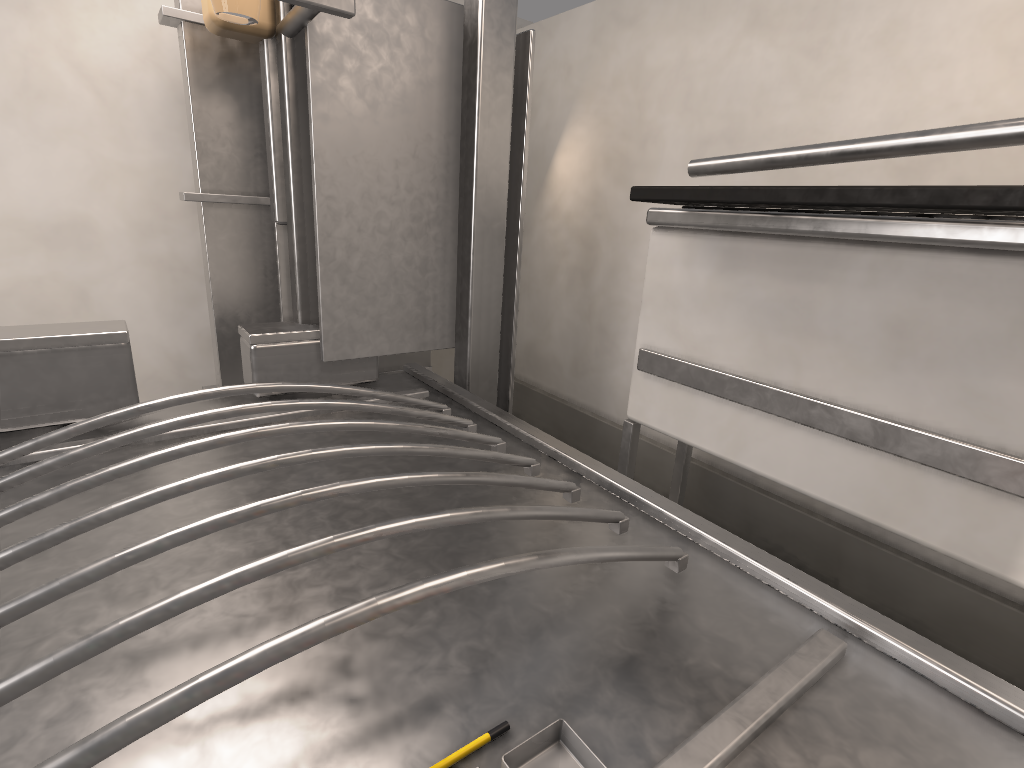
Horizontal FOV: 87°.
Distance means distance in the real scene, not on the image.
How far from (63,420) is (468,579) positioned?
1958 mm

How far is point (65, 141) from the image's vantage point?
8.716 ft

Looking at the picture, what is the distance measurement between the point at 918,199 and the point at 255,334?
2.339 metres

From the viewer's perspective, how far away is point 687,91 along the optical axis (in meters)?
2.819

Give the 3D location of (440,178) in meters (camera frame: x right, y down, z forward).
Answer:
(-0.345, -0.991, 2.618)

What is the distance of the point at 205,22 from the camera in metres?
2.219

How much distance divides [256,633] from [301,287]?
1779 mm

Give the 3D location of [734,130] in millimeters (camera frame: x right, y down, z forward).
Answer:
(1084, -1235, 2644)

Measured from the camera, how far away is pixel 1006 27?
6.015 ft

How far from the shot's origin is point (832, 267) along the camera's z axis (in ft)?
5.504

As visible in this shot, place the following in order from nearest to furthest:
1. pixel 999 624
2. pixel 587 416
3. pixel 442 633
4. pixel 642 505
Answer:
pixel 442 633 < pixel 642 505 < pixel 999 624 < pixel 587 416

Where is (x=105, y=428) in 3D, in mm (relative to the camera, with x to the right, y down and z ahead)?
(-1538, 168, 2053)

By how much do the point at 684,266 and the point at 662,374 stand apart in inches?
17.29

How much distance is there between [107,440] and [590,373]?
2.771 meters

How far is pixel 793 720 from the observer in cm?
100.7

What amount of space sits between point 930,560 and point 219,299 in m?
3.439

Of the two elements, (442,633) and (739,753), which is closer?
(739,753)

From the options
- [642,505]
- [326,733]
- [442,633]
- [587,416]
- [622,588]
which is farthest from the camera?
[587,416]

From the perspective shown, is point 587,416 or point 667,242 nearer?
point 667,242

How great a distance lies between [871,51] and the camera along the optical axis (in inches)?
84.66

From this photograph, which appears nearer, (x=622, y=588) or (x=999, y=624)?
(x=622, y=588)

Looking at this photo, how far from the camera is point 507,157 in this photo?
2541 mm

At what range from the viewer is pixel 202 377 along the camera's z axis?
10.849 ft
